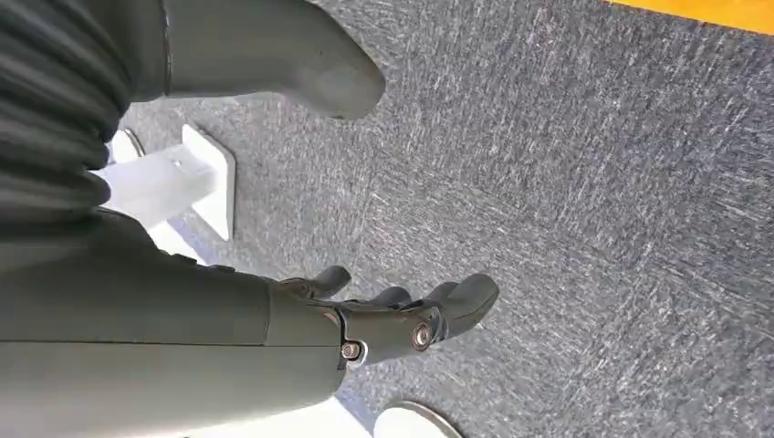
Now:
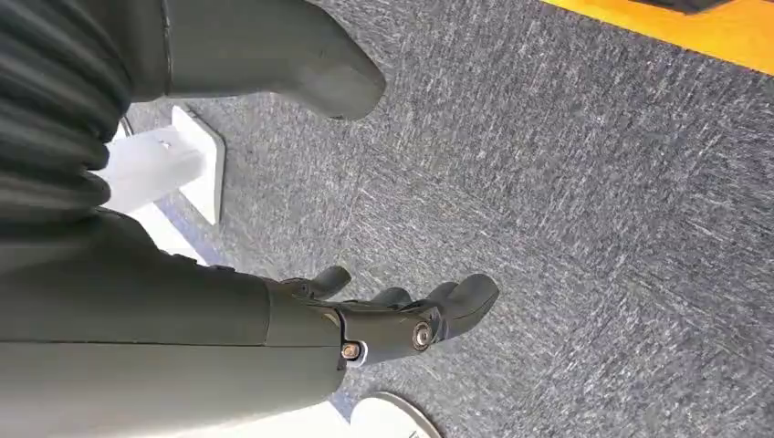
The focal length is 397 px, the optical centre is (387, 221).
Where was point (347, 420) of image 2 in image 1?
[370, 432]
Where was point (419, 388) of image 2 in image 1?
[443, 395]
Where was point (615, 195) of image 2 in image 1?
[637, 181]
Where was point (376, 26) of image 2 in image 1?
[379, 29]
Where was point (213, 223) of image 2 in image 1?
[226, 238]
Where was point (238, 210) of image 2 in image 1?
[251, 224]
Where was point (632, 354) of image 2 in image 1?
[667, 347]
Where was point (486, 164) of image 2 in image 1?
[500, 159]
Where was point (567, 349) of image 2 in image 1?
[596, 345]
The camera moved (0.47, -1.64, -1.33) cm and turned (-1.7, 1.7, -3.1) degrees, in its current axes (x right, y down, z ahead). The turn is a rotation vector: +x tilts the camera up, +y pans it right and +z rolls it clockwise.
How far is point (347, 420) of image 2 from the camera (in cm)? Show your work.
In image 1: (370, 432)
Lens distortion: small
Without the rotation = (370, 432) rotated by (1.7, -1.7, 3.1) degrees = (348, 416)
Disparity in y = 416 − 420 = -4 px, too small to triangulate
Depth by eye ≈ 116.2 cm
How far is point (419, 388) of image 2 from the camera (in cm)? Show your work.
In image 1: (443, 395)
Lens distortion: small
Without the rotation = (443, 395) rotated by (1.7, -1.7, 3.1) degrees = (421, 383)
Disparity in y = 383 − 388 = -5 px, too small to triangulate
Depth by eye ≈ 92.7 cm
